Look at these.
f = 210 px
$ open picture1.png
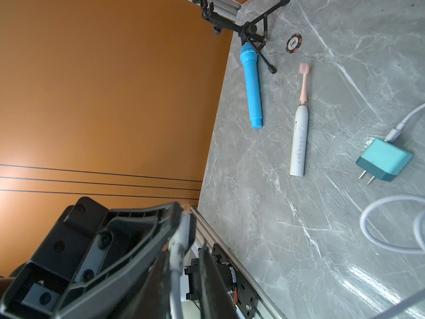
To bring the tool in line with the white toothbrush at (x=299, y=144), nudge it right.
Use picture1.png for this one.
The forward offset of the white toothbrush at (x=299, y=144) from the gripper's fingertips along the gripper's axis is 30.9 cm.
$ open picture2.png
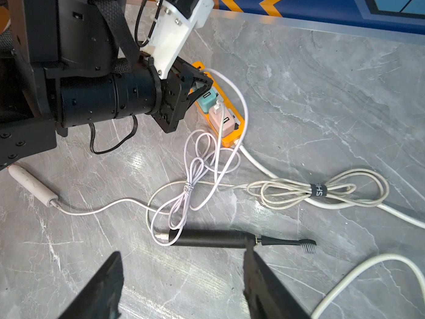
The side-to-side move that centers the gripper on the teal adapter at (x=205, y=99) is 3.0 cm right.
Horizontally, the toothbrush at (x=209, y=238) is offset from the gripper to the right.
